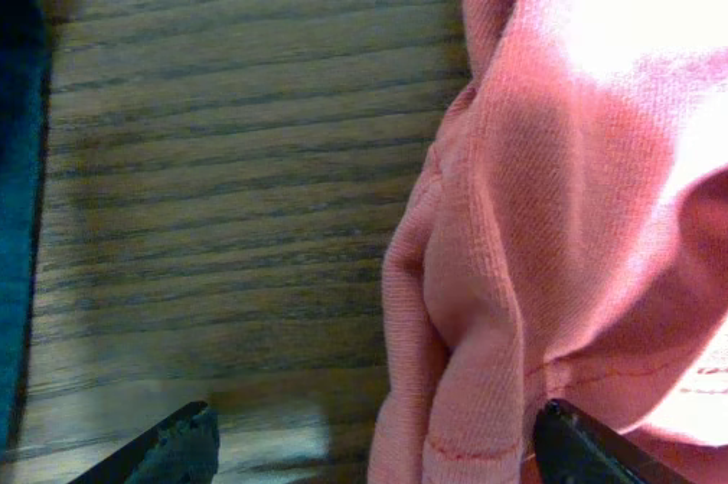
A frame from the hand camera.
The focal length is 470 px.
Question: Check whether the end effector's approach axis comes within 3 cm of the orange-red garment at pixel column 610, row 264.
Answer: Nope.

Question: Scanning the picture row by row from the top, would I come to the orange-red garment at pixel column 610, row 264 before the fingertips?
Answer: Yep.

